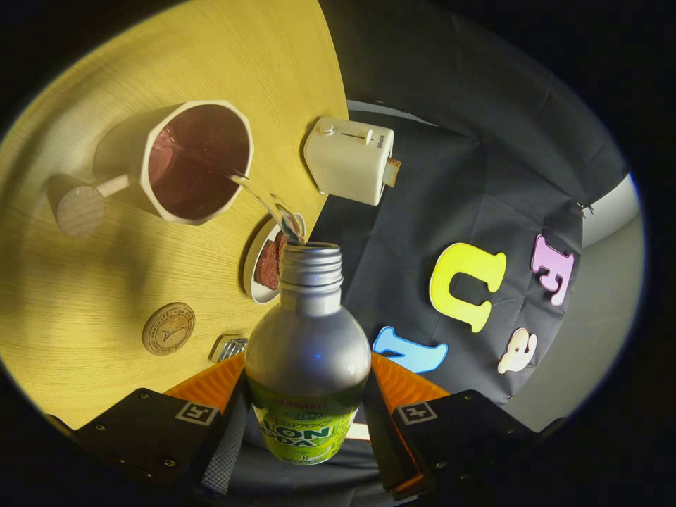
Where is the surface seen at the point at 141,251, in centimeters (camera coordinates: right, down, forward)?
(-18.8, -0.5, 16.3)

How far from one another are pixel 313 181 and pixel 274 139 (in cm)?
23.3

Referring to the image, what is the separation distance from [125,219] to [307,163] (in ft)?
1.187

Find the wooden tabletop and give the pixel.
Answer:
[65, 303]

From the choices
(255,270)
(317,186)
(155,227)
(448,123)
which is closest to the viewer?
(155,227)

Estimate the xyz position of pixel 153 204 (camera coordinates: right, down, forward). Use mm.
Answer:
(-79, -26, 75)

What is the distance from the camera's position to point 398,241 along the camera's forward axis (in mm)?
765

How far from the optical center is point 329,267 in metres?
0.095

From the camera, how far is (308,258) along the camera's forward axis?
0.092 m

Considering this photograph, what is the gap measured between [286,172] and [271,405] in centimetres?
41.3

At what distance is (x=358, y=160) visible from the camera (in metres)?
0.376

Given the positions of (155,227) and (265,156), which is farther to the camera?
(265,156)

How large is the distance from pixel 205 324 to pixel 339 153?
0.400 m

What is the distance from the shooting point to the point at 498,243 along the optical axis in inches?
30.08

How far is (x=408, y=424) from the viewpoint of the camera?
0.059m

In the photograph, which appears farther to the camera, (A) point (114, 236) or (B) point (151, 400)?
(A) point (114, 236)

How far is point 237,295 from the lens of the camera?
0.381 meters

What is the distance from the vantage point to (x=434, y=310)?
2.397ft
